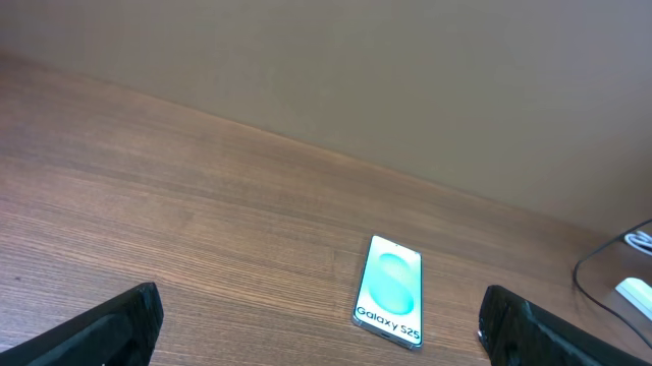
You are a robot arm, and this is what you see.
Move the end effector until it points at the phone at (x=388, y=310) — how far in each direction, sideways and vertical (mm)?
right 63, then down 188
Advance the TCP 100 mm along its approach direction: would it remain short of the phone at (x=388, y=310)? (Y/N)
Y
